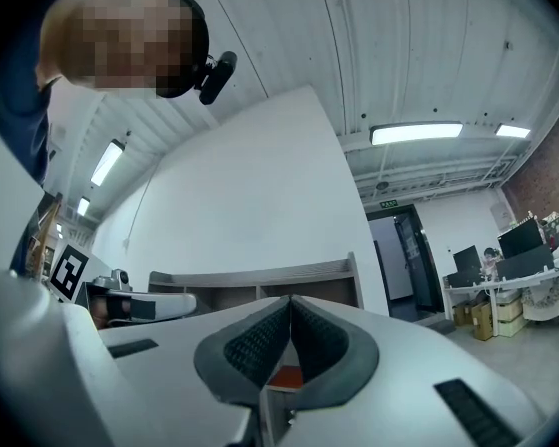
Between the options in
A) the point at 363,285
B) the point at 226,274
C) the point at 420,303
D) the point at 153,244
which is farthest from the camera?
the point at 420,303

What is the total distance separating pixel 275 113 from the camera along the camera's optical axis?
1020 millimetres

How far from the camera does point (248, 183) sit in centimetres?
76.7

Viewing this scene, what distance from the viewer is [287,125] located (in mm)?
883

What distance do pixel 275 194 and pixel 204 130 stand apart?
1423 mm

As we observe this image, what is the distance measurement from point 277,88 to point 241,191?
1.234m

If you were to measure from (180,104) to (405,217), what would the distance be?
4548 mm

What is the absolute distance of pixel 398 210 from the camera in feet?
9.283

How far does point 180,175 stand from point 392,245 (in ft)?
13.966

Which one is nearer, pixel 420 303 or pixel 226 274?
pixel 226 274

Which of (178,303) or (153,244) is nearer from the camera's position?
(178,303)

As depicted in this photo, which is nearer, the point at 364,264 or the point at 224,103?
the point at 364,264

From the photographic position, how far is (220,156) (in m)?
1.009

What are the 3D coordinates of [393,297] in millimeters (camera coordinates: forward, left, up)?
(2699, -2586, -1725)

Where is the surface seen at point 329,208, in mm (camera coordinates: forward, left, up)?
(553, -190, 58)

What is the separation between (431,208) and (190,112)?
4.612 metres

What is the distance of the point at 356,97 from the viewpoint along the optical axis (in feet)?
3.892

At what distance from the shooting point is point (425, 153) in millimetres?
1673

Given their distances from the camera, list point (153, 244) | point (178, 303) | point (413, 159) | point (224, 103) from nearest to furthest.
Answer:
point (178, 303) → point (153, 244) → point (224, 103) → point (413, 159)

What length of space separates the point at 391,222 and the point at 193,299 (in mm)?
4384

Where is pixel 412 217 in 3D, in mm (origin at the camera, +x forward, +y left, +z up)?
(2666, -2984, 137)

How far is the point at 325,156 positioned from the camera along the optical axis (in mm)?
665

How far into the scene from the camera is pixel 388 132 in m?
1.097
